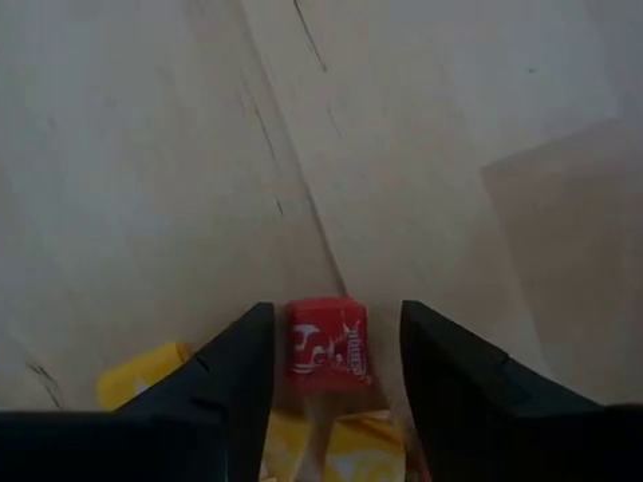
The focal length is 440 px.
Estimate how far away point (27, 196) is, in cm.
10.6
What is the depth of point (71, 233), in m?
0.107
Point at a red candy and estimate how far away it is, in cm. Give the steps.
Location: (328, 334)
Opposite edges: (327, 298), (330, 389)
Apparent size = sqrt((330 - 327)**2 + (389 - 298)**2) = 91 px
True size ~ 2.1 cm
Depth = focal length * true size / apparent size = 440 * 2.1 / 91 = 10.2 cm
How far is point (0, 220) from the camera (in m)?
0.106
